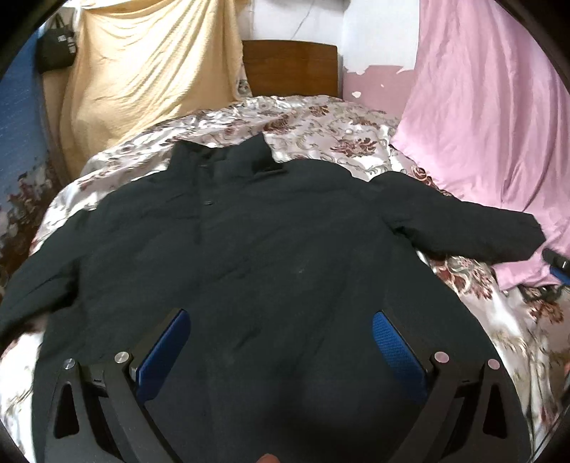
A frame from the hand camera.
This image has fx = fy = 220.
### Measure the straight-line distance from point (376, 283) to point (266, 90). I need it in centimetres. Number only.
155.5

### How much distance separates the camera from point (334, 273)? I need it in centimetres. Number only.
23.7

### If you measured straight from point (412, 285) to point (123, 173) with a ruler, what would you get? I need it in centimetres. Number only.
62.8

### Which of point (161, 89) and point (123, 173) is the camera farther from?
point (161, 89)

